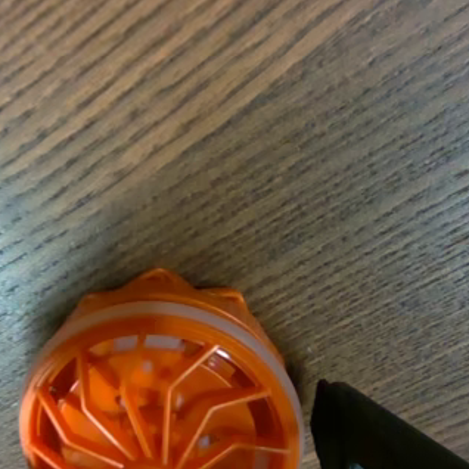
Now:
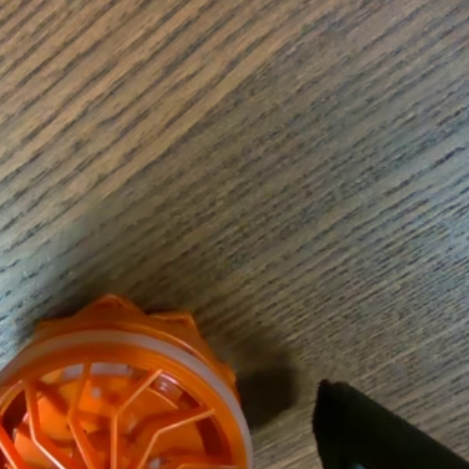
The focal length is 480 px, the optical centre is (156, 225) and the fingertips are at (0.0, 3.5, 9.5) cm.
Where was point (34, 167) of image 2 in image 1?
[88, 135]
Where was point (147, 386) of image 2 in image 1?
[201, 362]
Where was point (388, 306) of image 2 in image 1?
[449, 294]
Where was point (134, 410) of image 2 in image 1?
[184, 387]
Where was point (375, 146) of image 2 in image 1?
[448, 125]
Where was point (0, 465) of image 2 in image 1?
[47, 436]
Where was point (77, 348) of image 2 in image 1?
[130, 319]
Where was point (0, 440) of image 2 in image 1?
[50, 408]
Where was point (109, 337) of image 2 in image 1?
[163, 308]
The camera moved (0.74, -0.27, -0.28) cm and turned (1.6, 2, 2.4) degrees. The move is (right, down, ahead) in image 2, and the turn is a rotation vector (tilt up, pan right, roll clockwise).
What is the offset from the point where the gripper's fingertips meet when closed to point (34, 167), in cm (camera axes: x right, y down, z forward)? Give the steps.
In image 1: (88, 135)
Lens distortion: small
With the camera's turn undone = (88, 135) rotated by (-1.6, -2, -2.4) degrees = (68, 152)
Parallax in x = 68 - 34 = 34 px
Pixels from centre = 68 - 156 = -88 px
Depth = (focal length × move right - pixels from centre × move ahead) / parallax = (480 × 0.74 - (-88) × (-0.28)) / 34 = (355.2 - 24.64) / 34 = 330.56 / 34 = 9.7 cm
Right of the camera = (x - centre x) × depth / focal length = (34 - 156) × 9.7 / 480 = -2.5 cm
Down from the camera = (y - centre y) × depth / focal length = (167 - 225) × 9.7 / 480 = -1.2 cm
Offset = (right, down, depth) - fingertips = (-2.5, -1.2, 9.7) - (0.0, 3.5, 9.5) = (-2.5, -4.7, 0.2) cm
Between the fingers? no
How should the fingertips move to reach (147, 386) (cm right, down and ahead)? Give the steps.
In image 1: (201, 362)
Lens distortion: small
With the camera's turn undone = (201, 362) rotated by (-1.6, -2, -2.4) degrees = (190, 375)
Parallax in x = 190 - 147 = 43 px
Pixels from centre = 190 - 156 = 34 px
Depth = (focal length × move right - pixels from centre × move ahead) / parallax = (480 × 0.74 - 34 × (-0.28)) / 43 = (355.2 - (-9.52)) / 43 = 364.72 / 43 = 8.5 cm
Right of the camera = (x - centre x) × depth / focal length = (147 - 156) × 8.5 / 480 = -0.2 cm
Down from the camera = (y - centre y) × depth / focal length = (386 - 225) × 8.5 / 480 = 2.9 cm
Offset = (right, down, depth) - fingertips = (-0.2, 2.9, 8.5) - (0.0, 3.5, 9.5) = (-0.2, -0.6, -1.0) cm
Between the fingers? yes
